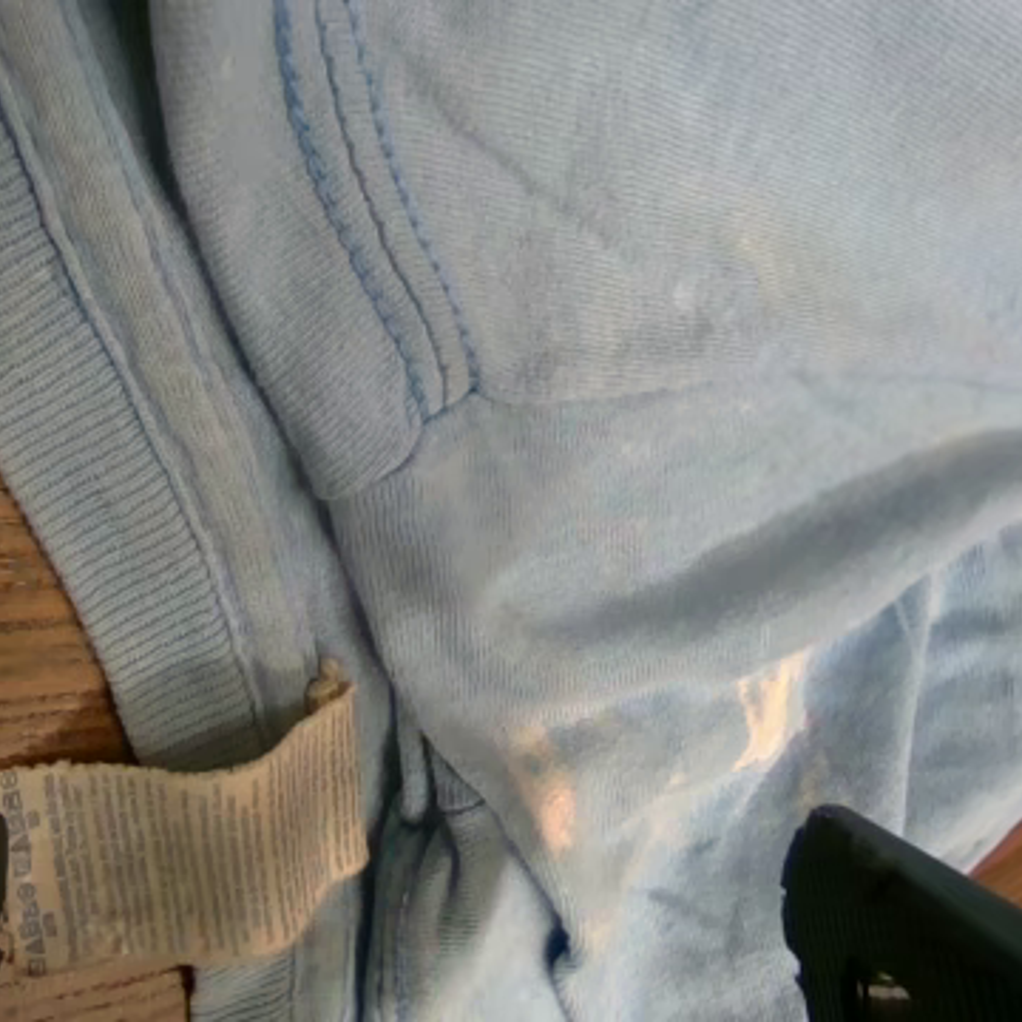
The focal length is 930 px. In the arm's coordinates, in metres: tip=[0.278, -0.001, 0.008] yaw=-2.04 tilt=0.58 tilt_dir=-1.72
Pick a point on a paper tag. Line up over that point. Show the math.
Paper tag: pixel (177, 867)
Spot straight below the gripper: (298, 746)
Error right in the image ~ -0.016 m
Error up in the image ~ -0.011 m
Image right, in the arm's axes = (cos(yaw), sin(yaw)) = (cos(-2.04), sin(-2.04)) = (-0.452, -0.892)
Image up, in the arm's axes = (-sin(yaw), cos(yaw)) = (0.892, -0.452)
Move = error right * image right + error up * image up = -0.016 * (-0.452, -0.892) + (-0.011) * (0.892, -0.452) = (-0.003, 0.019) m
Target = tip + move = (0.278, -0.001) + (-0.003, 0.019) = (0.275, 0.018) m
Distance to move = sqrt((-0.003)**2 + 0.019**2) = 0.019 m
Lined up before the move (within 0.02 m)? 0.019 < 0.02, so yes
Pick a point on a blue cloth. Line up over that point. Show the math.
Blue cloth: pixel (643, 367)
Spot straight below the gripper: (298, 746)
Error right in the image ~ 0.053 m
Error up in the image ~ 0.044 m
Image right, in the arm's axes = (cos(yaw), sin(yaw)) = (cos(-2.04), sin(-2.04)) = (-0.452, -0.892)
Image up, in the arm's axes = (-sin(yaw), cos(yaw)) = (0.892, -0.452)
Move = error right * image right + error up * image up = 0.053 * (-0.452, -0.892) + 0.044 * (0.892, -0.452) = (0.015, -0.067) m
Target = tip + move = (0.278, -0.001) + (0.015, -0.067) = (0.293, -0.068) m
Distance to move = sqrt(0.015**2 + (-0.067)**2) = 0.069 m
Lined up before the move (within 0.02 m)? 0.069 >= 0.02, so no
